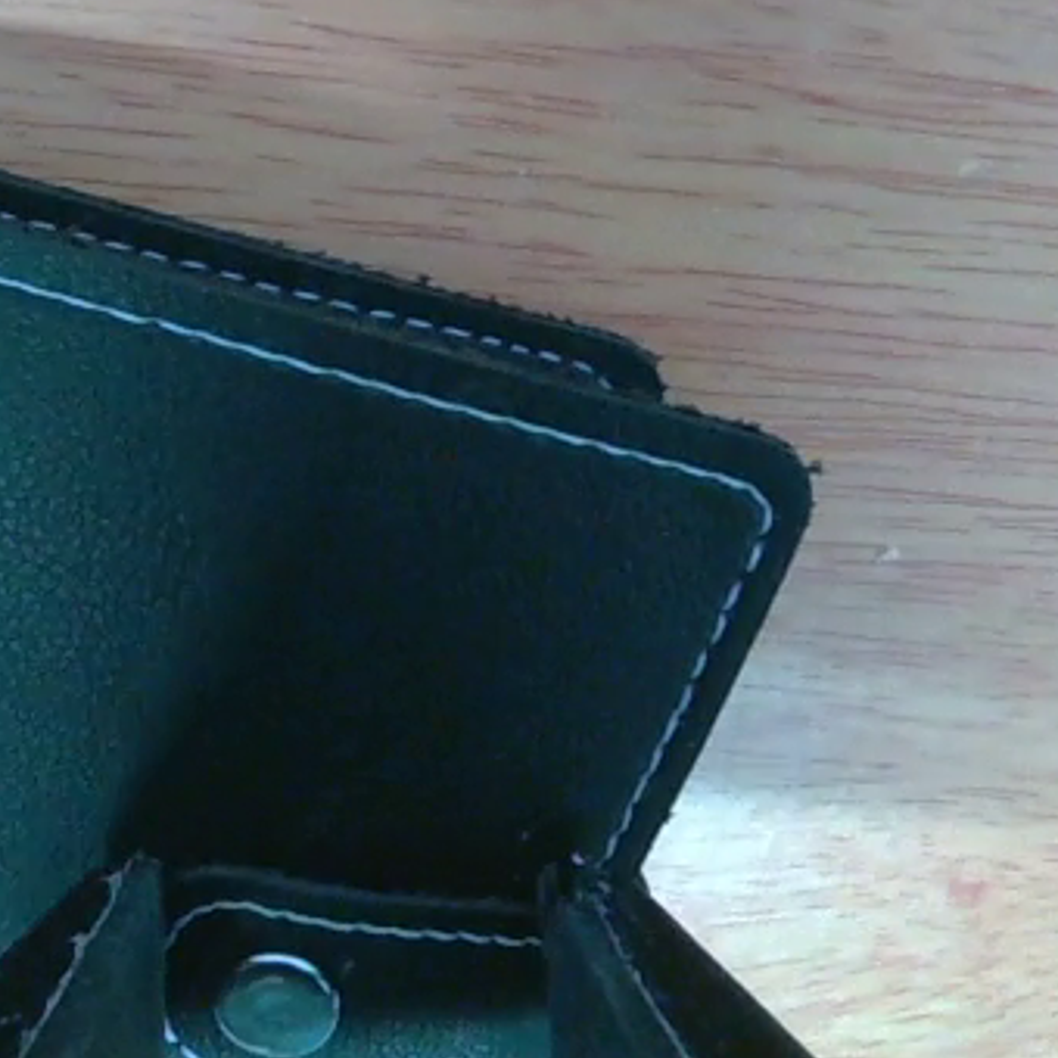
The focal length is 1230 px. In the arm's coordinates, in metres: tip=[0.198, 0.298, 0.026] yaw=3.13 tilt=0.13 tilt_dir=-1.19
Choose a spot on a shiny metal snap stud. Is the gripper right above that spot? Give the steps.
Shiny metal snap stud: at (278, 1009)
Where the gripper would land: (357, 935)
Offset right in the picture ~ -0.006 m
Offset up in the picture ~ -0.005 m
Picture right, in the arm's axes = (cos(yaw), sin(yaw)) = (cos(3.13), sin(3.13)) = (-1.000, 0.012)
Picture up, in the arm's axes = (-sin(yaw), cos(yaw)) = (-0.012, -1.000)
Move = offset right * picture right + offset up * picture up = -0.006 * (-1.000, 0.012) + (-0.005) * (-0.012, -1.000) = (0.006, 0.005) m
New position = tip + move = (0.198, 0.298) + (0.006, 0.005) = (0.204, 0.303) m
Distance to move = sqrt(0.006**2 + 0.005**2) = 0.008 m
Lined up (within 0.02 m)? 0.008 < 0.02, so yes
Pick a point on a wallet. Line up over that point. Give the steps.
Wallet: at (222, 633)
Where the gripper would land: (357, 935)
Offset right in the picture ~ -0.010 m
Offset up in the picture ~ 0.025 m
Picture right, in the arm's axes = (cos(yaw), sin(yaw)) = (cos(3.13), sin(3.13)) = (-1.000, 0.012)
Picture up, in the arm's axes = (-sin(yaw), cos(yaw)) = (-0.012, -1.000)
Move = offset right * picture right + offset up * picture up = -0.010 * (-1.000, 0.012) + 0.025 * (-0.012, -1.000) = (0.010, -0.025) m
New position = tip + move = (0.198, 0.298) + (0.010, -0.025) = (0.208, 0.273) m
Distance to move = sqrt(0.010**2 + (-0.025)**2) = 0.027 m
Lined up before moving (within 0.02 m)? 0.027 >= 0.02, so no
